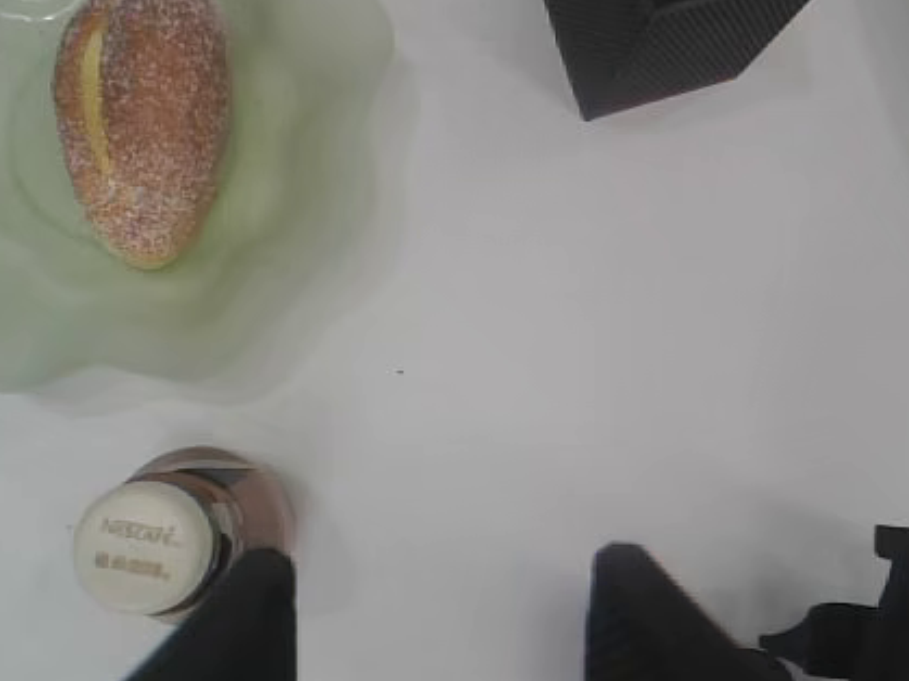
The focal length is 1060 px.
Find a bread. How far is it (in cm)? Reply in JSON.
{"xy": [144, 85], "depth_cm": 37.8}
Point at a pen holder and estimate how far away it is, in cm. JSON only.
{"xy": [634, 42], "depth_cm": 37.3}
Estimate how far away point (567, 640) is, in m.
0.425
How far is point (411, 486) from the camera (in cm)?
43.1
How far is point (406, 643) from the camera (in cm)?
42.2
